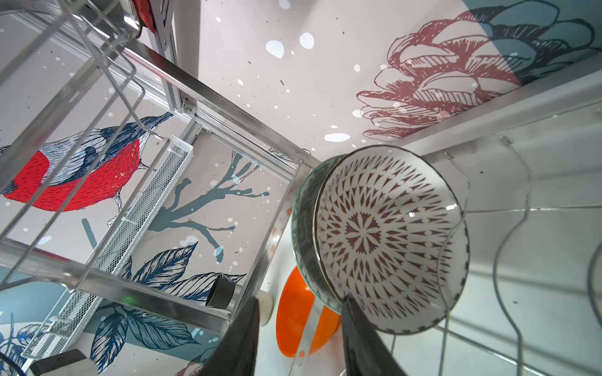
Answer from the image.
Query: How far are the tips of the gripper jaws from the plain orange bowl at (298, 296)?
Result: 0.250 m from the fingertips.
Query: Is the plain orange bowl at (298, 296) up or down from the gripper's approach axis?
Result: Go down.
